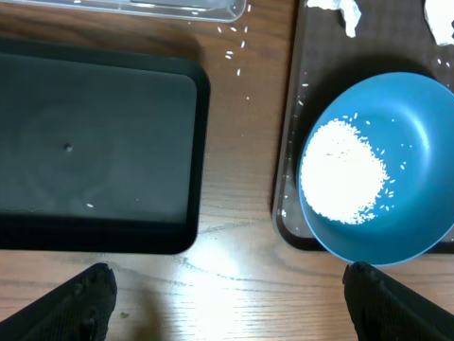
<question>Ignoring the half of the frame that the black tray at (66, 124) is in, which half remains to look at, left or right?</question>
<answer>right</answer>
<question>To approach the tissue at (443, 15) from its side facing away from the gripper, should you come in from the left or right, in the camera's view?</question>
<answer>right</answer>
